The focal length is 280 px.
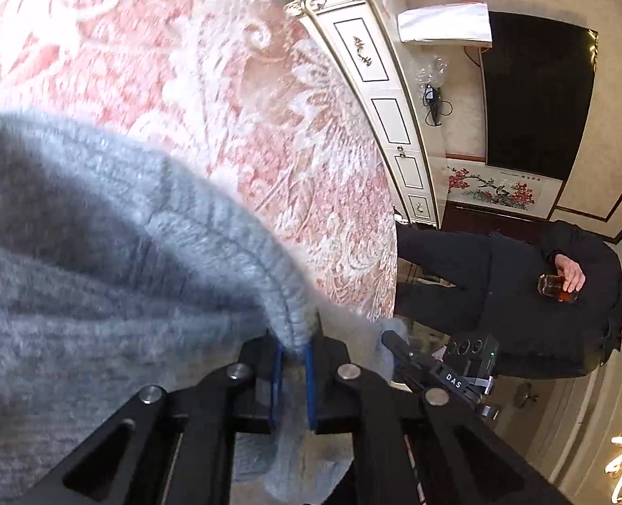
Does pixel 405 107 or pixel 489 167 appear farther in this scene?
pixel 489 167

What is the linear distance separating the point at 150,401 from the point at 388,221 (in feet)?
0.906

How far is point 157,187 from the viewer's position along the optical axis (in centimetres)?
8.2

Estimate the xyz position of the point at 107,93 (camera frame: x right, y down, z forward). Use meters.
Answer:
(-0.068, -0.054, 0.066)

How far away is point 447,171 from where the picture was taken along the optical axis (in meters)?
2.159

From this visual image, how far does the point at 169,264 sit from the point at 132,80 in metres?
0.072

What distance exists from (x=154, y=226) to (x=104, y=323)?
0.142 ft

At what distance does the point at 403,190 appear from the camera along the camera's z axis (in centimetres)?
190.6

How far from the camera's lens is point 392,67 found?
976mm

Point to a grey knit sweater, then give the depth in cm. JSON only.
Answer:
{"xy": [84, 258], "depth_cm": 7.5}

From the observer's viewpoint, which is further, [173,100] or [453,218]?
[453,218]

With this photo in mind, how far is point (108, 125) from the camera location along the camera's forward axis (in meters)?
0.070

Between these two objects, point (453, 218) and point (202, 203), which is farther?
point (453, 218)

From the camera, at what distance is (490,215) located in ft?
7.946

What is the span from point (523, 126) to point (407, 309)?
1456mm

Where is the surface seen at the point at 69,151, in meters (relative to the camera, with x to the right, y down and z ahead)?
(-0.075, -0.032, 0.060)

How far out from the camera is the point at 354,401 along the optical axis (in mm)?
76

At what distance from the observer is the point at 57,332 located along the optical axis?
68 mm

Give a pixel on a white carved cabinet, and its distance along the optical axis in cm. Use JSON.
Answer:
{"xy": [388, 96], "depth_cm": 115.4}

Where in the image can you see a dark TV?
(531, 96)
